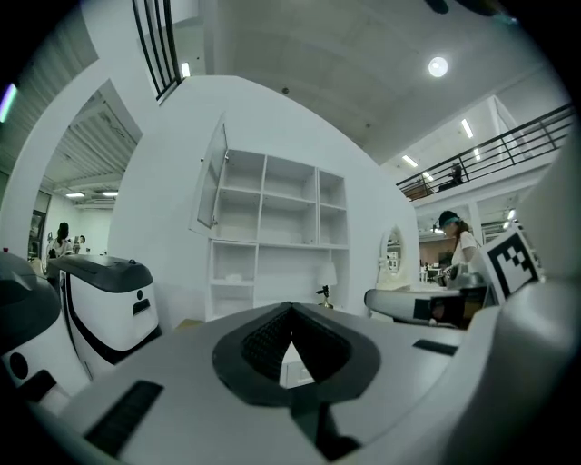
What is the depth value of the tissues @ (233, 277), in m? roughly 0.780 m
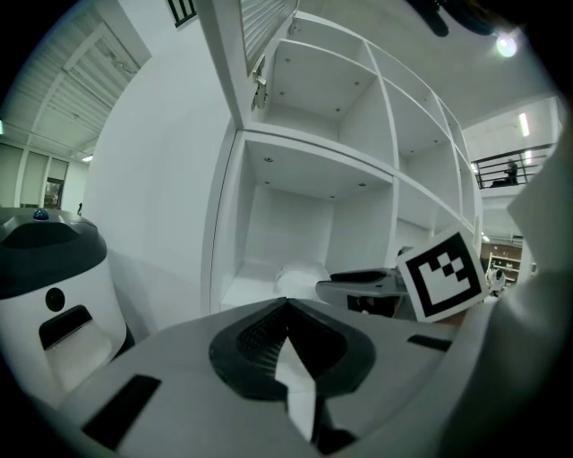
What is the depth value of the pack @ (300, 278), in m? roughly 0.229 m
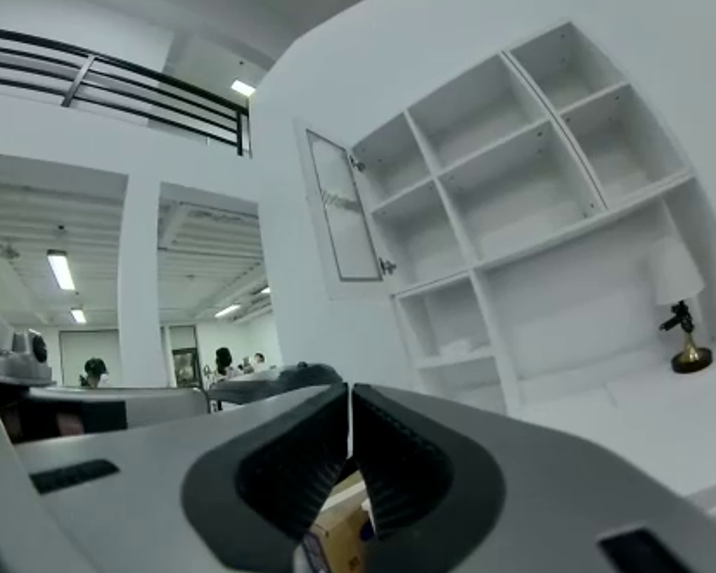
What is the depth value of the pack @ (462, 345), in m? roughly 0.801 m
